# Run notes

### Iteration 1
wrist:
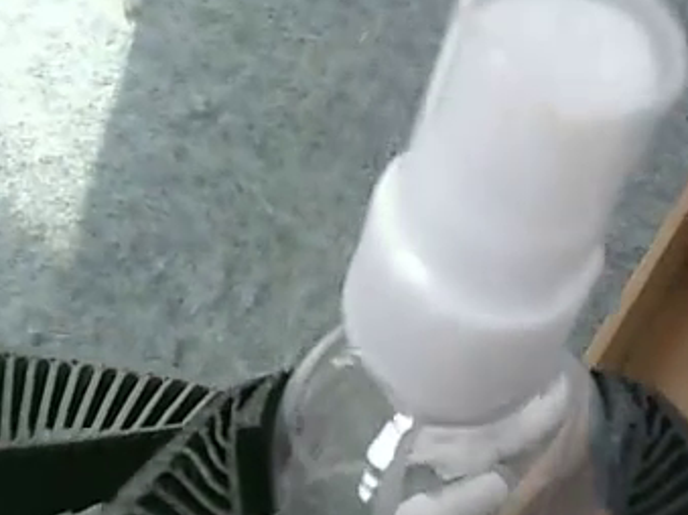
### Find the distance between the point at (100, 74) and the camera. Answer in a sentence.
From the viewpoint of this photo, the point at (100, 74) is 422 mm away.

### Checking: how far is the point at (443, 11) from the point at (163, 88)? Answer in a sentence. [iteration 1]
distance from the point at (443, 11) to the point at (163, 88) is roughly 135 mm

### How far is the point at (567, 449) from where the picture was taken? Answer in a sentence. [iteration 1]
The distance between the lens and the point at (567, 449) is 109 mm.


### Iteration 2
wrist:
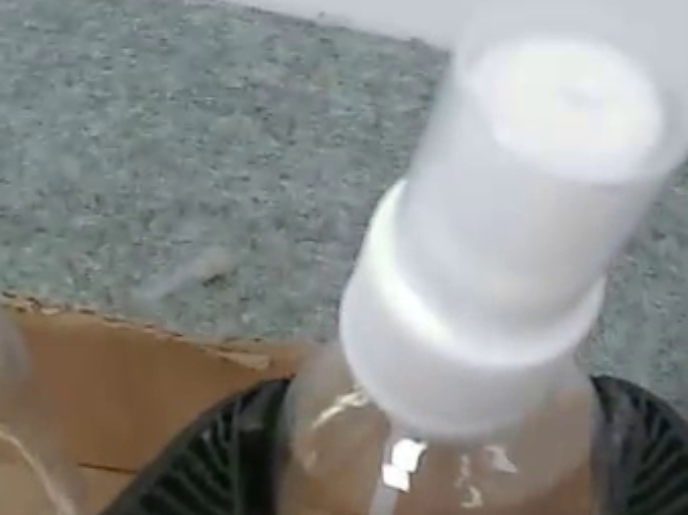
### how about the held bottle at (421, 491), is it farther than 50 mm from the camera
Yep.

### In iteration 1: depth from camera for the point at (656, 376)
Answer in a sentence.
The photo places the point at (656, 376) at a depth of 315 mm.

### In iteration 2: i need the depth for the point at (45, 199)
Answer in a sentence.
The point at (45, 199) lies at roughly 253 mm from the camera.

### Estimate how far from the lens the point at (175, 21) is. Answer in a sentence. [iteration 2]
From where the picture was taken, the point at (175, 21) is about 304 mm away.

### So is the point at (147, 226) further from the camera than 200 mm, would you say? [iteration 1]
Yep.

